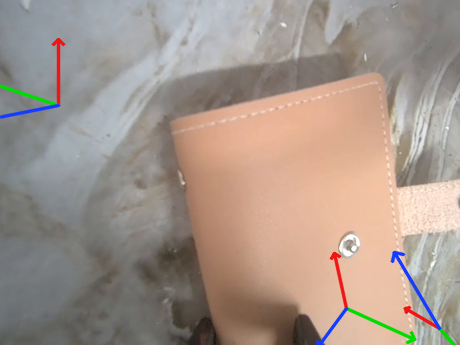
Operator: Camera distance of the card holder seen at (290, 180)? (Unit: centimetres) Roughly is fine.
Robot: 9 centimeters, roughly.
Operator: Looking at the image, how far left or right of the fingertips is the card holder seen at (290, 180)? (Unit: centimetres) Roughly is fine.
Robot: 1 centimeter to the right, roughly.
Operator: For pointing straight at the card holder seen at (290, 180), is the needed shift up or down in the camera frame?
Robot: Shift up.
